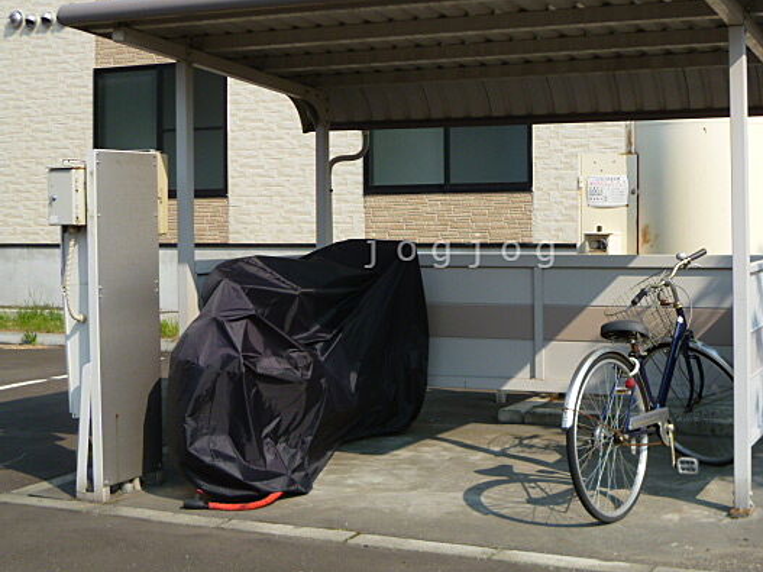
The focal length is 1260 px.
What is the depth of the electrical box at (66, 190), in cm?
577.1
